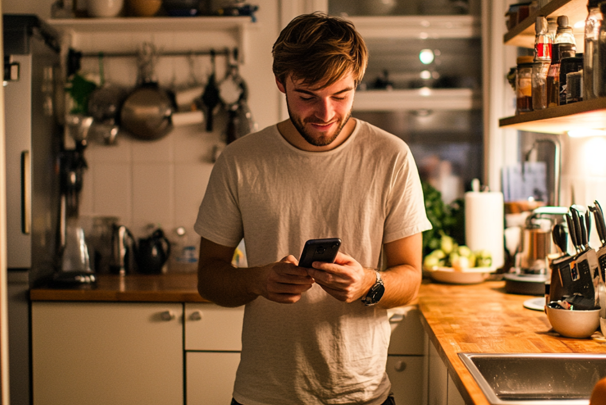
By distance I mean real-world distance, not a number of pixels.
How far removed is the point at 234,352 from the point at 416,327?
26.9 inches

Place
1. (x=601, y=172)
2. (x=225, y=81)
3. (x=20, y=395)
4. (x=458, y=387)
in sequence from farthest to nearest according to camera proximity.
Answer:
(x=225, y=81) > (x=20, y=395) > (x=601, y=172) > (x=458, y=387)

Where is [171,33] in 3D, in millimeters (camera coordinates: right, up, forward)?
(-610, 784, 3043)

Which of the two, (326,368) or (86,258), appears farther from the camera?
(86,258)

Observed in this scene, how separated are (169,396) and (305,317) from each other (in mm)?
1275

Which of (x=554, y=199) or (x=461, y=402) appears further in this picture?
(x=554, y=199)

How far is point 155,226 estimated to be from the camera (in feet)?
10.0

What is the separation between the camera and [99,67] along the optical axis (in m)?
3.04

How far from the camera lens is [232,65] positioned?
3012mm

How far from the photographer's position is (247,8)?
2.87m

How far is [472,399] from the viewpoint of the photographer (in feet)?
4.08

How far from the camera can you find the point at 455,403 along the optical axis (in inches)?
61.3

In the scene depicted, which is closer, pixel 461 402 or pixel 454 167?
pixel 461 402

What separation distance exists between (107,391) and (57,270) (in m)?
0.54

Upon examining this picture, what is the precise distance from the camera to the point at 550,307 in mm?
1736

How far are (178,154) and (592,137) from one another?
5.83ft

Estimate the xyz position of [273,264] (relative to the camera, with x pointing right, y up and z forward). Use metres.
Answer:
(-0.06, -0.13, 1.34)

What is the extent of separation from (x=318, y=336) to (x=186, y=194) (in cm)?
176

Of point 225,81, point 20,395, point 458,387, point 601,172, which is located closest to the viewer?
point 458,387

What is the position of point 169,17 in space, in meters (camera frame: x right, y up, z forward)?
(-0.59, 0.82, 2.91)

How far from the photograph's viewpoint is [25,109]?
8.50ft

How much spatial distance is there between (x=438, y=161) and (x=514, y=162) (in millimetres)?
349

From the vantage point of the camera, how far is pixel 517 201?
2.83m
